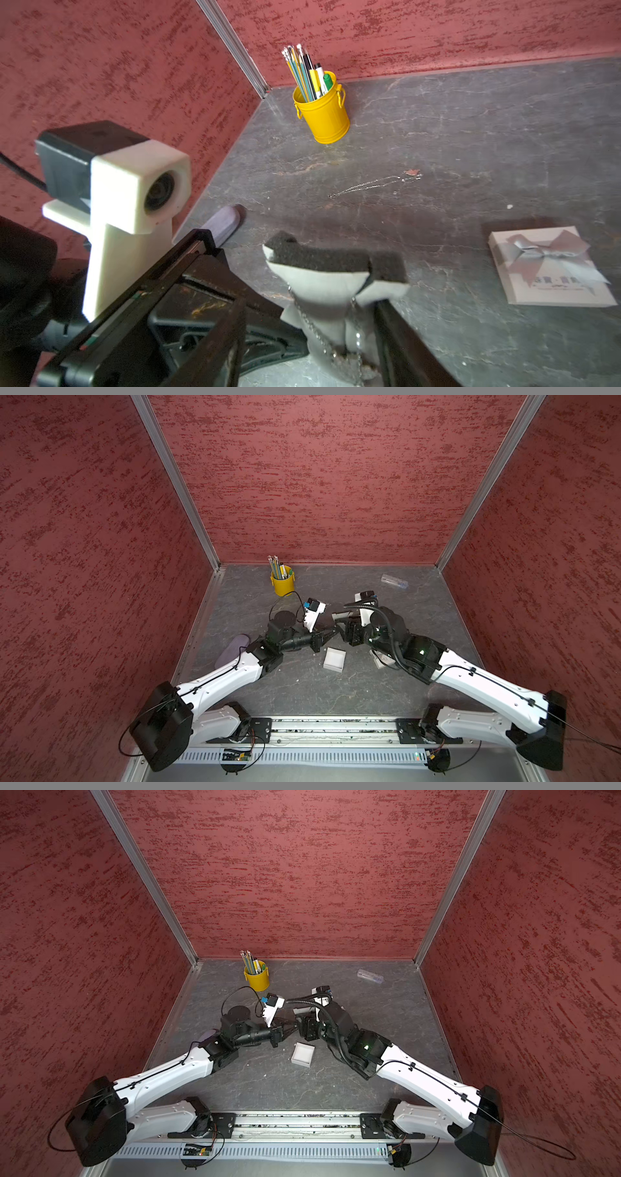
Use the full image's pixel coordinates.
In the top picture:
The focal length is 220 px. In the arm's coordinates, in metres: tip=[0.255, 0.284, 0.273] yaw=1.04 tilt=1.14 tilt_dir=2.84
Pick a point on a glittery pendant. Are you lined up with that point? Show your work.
Glittery pendant: at (348, 364)
Spot straight below the gripper: (396, 343)
Error right in the picture ~ 0.010 m (measured parallel to the ground, though from here the point appears left of the landing spot)
Error up in the picture ~ -0.016 m
Picture right, in the arm's axes = (cos(yaw), sin(yaw)) = (cos(1.04), sin(1.04)) = (0.506, 0.862)
Picture up, in the arm's axes = (-sin(yaw), cos(yaw)) = (-0.862, 0.506)
Move = error right * picture right + error up * picture up = 0.010 * (0.506, 0.862) + (-0.016) * (-0.862, 0.506) = (0.019, 0.001) m
Target = tip + move = (0.255, 0.284) + (0.019, 0.001) = (0.274, 0.285) m
Distance to move = sqrt(0.019**2 + 0.001**2) = 0.019 m
Lined up (within 0.02 m)? 0.019 < 0.02, so yes
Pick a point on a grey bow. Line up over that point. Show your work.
Grey bow: at (548, 251)
Spot straight below the gripper: (396, 343)
Error right in the picture ~ 0.179 m
Error up in the picture ~ 0.076 m
Picture right, in the arm's axes = (cos(yaw), sin(yaw)) = (cos(1.04), sin(1.04)) = (0.506, 0.862)
Picture up, in the arm's axes = (-sin(yaw), cos(yaw)) = (-0.862, 0.506)
Move = error right * picture right + error up * picture up = 0.179 * (0.506, 0.862) + 0.076 * (-0.862, 0.506) = (0.025, 0.193) m
Target = tip + move = (0.255, 0.284) + (0.025, 0.193) = (0.280, 0.477) m
Distance to move = sqrt(0.025**2 + 0.193**2) = 0.195 m
Lined up before moving (within 0.02 m)? 0.195 >= 0.02, so no
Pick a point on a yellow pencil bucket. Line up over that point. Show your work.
Yellow pencil bucket: at (324, 110)
Spot straight below the gripper: (396, 343)
Error right in the picture ~ -0.047 m
Error up in the picture ~ 0.368 m
Picture right, in the arm's axes = (cos(yaw), sin(yaw)) = (cos(1.04), sin(1.04)) = (0.506, 0.862)
Picture up, in the arm's axes = (-sin(yaw), cos(yaw)) = (-0.862, 0.506)
Move = error right * picture right + error up * picture up = -0.047 * (0.506, 0.862) + 0.368 * (-0.862, 0.506) = (-0.341, 0.146) m
Target = tip + move = (0.255, 0.284) + (-0.341, 0.146) = (-0.086, 0.430) m
Distance to move = sqrt((-0.341)**2 + 0.146**2) = 0.371 m
Lined up before moving (within 0.02 m)? 0.371 >= 0.02, so no
